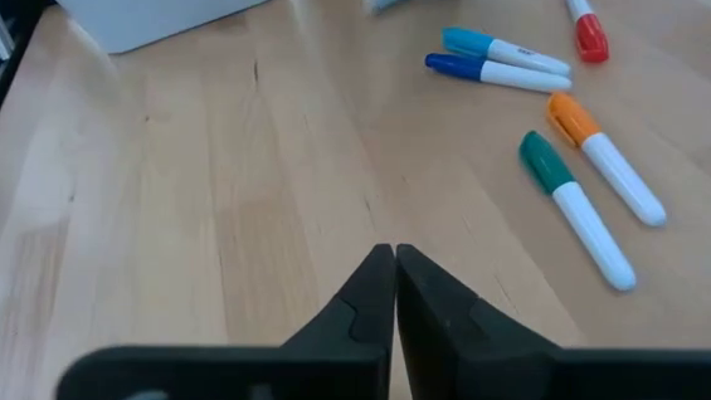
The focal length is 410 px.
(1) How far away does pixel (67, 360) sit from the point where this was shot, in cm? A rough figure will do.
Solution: 20 cm
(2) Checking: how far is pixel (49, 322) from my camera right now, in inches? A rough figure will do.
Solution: 8 in
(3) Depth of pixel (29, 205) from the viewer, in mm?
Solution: 276 mm
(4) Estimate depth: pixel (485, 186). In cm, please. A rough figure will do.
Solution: 21 cm
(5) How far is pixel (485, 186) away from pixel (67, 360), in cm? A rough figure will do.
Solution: 23 cm
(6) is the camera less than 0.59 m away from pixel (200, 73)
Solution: yep
